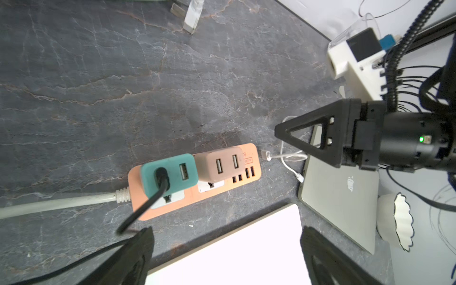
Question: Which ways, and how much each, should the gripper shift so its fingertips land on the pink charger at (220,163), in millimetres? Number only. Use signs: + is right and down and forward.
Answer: [-6, -6, 61]

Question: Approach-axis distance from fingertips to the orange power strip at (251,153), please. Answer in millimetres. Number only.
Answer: 103

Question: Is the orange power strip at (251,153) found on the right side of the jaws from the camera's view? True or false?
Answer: true

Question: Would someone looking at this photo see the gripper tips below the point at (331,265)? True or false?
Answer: false

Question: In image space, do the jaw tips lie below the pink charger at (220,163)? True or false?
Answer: true

